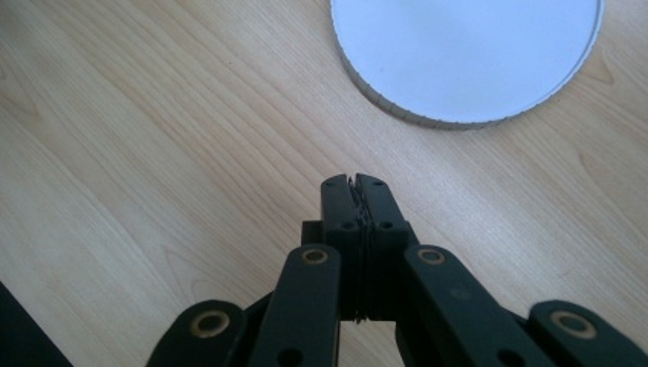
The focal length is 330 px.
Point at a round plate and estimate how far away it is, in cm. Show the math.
Position in the image: (466, 52)
Edge pixels: (344, 64), (583, 64)
Apparent span = 583 - 344 = 239 px
Physical span ≈ 14.5 cm
Depth = focal length · physical span / apparent span = 330 · 14.5 / 239 = 20.0 cm
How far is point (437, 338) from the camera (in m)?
0.055
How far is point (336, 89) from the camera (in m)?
0.225
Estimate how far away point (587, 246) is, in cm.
20.5
